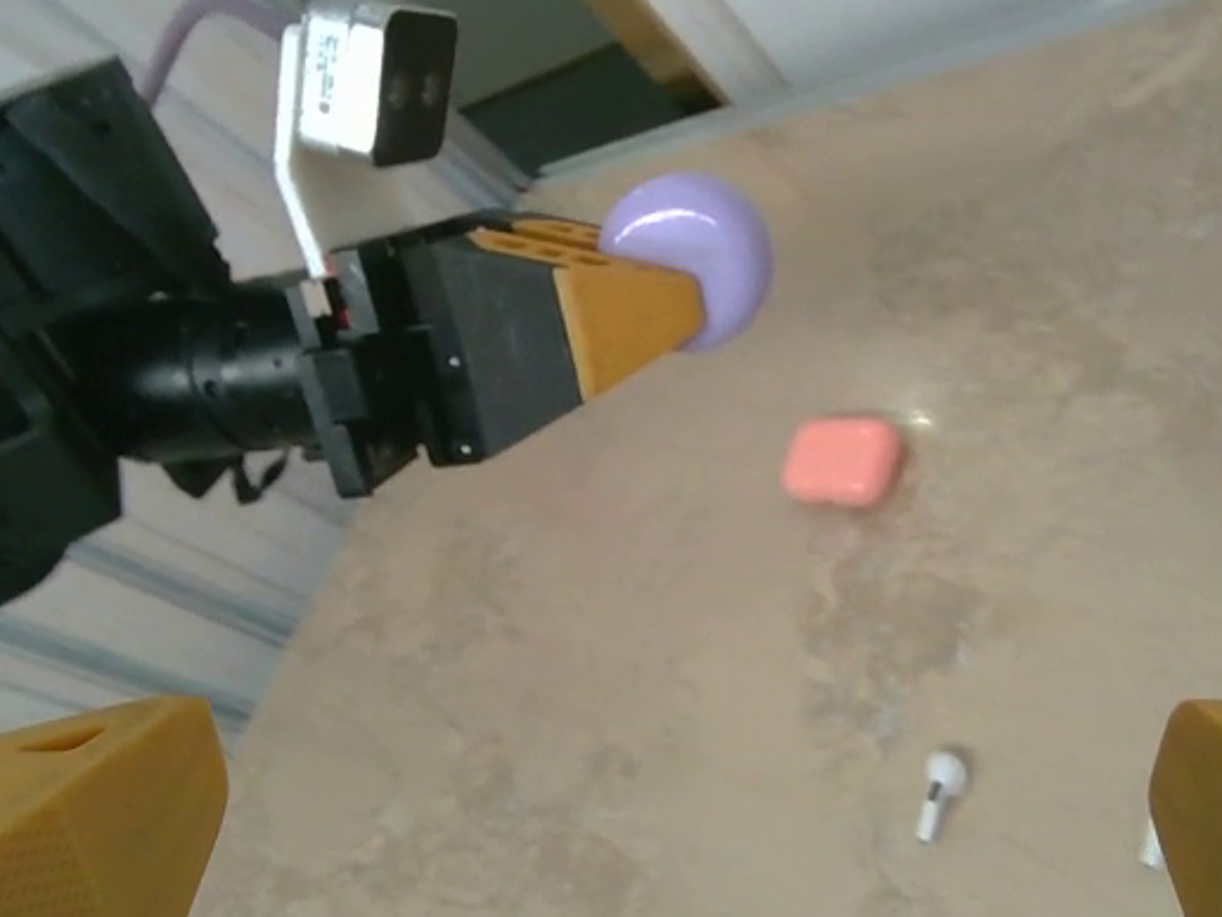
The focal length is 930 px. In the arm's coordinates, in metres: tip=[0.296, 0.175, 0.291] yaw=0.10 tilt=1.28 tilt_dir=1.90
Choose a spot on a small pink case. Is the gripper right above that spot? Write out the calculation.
Small pink case: pixel (844, 458)
Spot straight below the gripper: below the image
Offset right in the image ≈ -0.098 m
Offset up in the image ≈ 0.249 m
Image right, in the arm's axes = (cos(yaw), sin(yaw)) = (cos(0.10), sin(0.10)) = (0.995, 0.100)
Image up, in the arm's axes = (-sin(yaw), cos(yaw)) = (-0.100, 0.995)
Move = offset right · image right + offset up · image up = -0.098 · (0.995, 0.100) + 0.249 · (-0.100, 0.995) = (-0.122, 0.238) m
Target = tip + move = (0.296, 0.175) + (-0.122, 0.238) = (0.174, 0.413) m
Distance to move = √((-0.122)² + 0.238²) = 0.267 m
Lined up (within 0.02 m)? 0.267 ≥ 0.02, so no
